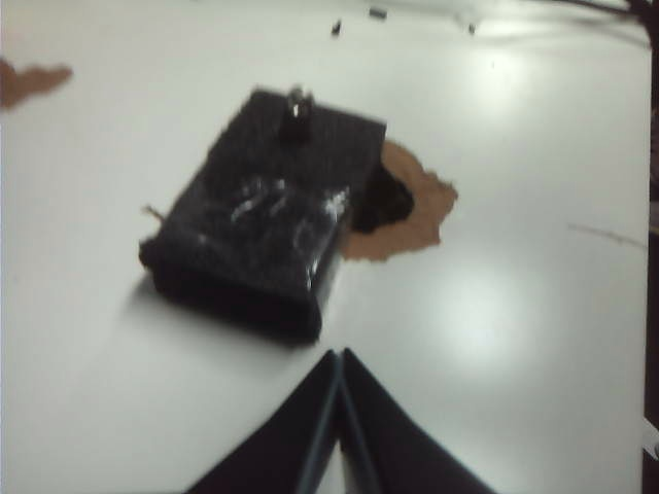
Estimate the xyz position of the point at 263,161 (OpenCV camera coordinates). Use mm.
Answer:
(-31, -36, 193)

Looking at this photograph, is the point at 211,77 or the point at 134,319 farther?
the point at 211,77

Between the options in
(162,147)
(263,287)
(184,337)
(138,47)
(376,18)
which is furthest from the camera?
(376,18)

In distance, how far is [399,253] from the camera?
0.689ft

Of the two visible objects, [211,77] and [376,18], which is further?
[376,18]

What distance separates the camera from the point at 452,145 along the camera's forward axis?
0.251m

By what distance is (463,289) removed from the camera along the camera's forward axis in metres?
0.202

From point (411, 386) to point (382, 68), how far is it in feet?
0.641

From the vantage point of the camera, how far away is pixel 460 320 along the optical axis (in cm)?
19.3

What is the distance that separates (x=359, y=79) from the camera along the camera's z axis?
0.279 meters

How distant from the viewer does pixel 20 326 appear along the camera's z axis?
183 mm

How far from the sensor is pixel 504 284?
0.670ft

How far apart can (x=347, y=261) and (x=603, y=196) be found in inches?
5.36

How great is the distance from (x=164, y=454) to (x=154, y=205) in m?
0.111

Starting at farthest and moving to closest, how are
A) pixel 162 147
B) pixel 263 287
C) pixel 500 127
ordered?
pixel 500 127 > pixel 162 147 > pixel 263 287

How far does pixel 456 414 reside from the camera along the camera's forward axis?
0.172 m

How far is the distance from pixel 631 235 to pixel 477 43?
0.159 meters

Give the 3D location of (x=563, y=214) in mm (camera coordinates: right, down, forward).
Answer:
(109, -17, 228)

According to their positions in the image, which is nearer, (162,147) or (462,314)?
(462,314)

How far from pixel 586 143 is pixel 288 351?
19.8 cm

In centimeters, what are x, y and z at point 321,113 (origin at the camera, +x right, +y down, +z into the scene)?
(-0.8, -6.2, 21.5)

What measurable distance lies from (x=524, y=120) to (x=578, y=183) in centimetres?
5.0

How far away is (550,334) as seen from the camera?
7.56 inches
